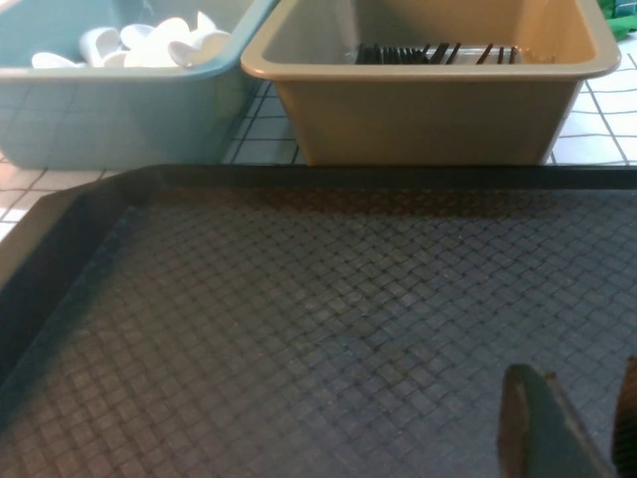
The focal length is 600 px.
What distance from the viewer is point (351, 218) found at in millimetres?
396

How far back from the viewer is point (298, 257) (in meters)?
0.370

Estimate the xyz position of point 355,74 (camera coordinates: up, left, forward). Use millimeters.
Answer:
(100, -23, 367)

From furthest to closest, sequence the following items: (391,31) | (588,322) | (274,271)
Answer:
(391,31), (274,271), (588,322)

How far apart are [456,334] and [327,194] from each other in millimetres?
153

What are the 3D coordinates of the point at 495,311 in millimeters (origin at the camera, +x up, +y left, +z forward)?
(-39, -95, 318)

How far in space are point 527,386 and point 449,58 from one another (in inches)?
21.55

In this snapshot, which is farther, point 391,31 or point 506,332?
point 391,31

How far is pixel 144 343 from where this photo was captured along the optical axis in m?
0.326

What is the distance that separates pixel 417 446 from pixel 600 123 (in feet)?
1.090

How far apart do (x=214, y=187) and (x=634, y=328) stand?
287 millimetres

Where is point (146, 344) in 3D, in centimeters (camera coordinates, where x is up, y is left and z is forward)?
(-5.6, 9.0, 32.5)

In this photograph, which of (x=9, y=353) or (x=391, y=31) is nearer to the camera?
(x=9, y=353)

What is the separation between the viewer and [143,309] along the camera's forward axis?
1.140ft

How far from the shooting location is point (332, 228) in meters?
0.389

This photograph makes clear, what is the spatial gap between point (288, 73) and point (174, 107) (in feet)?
0.299

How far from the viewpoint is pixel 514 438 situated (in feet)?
0.280

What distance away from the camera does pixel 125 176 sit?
0.434 meters

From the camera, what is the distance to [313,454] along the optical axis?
0.262 m

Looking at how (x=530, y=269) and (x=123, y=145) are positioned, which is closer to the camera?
(x=530, y=269)

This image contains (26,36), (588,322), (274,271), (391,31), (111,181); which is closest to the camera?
(588,322)

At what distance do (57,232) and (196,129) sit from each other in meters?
0.122

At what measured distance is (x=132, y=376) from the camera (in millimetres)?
309
